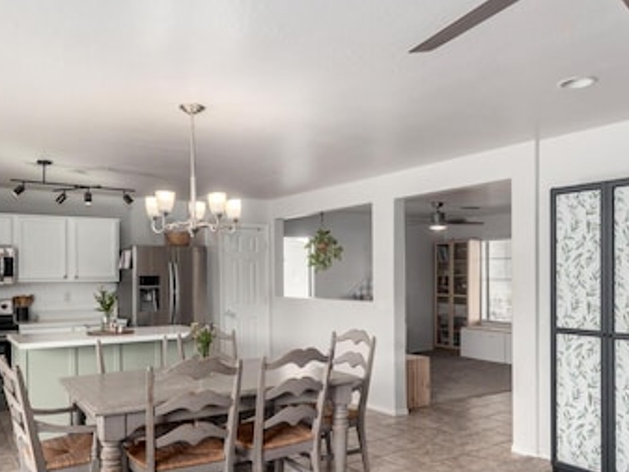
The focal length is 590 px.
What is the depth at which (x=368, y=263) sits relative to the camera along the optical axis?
33.5ft

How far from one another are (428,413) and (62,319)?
13.8ft

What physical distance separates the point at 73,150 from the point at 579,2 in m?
3.82

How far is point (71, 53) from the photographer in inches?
105

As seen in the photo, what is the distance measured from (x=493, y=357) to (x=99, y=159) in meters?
6.72

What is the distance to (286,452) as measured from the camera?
3.50 m

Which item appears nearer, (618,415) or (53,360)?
(618,415)

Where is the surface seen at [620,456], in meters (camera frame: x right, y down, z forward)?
(1.95, 1.41, 3.71)

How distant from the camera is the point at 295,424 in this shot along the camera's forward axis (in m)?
3.65

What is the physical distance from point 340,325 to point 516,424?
8.02 ft

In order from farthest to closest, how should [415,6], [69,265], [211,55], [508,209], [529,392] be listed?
[508,209]
[69,265]
[529,392]
[211,55]
[415,6]

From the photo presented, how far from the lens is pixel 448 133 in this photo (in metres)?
4.31

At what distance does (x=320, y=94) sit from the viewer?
10.9ft

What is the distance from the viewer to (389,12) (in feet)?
7.59

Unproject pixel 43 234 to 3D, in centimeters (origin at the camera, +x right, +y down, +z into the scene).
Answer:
(-314, -1, 672)

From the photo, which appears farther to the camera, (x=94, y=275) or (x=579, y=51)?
(x=94, y=275)

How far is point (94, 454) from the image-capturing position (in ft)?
10.3

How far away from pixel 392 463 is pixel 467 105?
2.64 metres

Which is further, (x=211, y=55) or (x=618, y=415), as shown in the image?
(x=618, y=415)

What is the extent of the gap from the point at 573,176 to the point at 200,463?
129 inches

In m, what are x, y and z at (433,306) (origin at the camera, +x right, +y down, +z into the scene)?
(2.18, 1.31, 10.73)

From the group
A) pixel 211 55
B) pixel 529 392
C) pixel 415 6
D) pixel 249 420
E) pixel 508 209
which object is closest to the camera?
pixel 415 6

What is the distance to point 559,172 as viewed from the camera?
176 inches
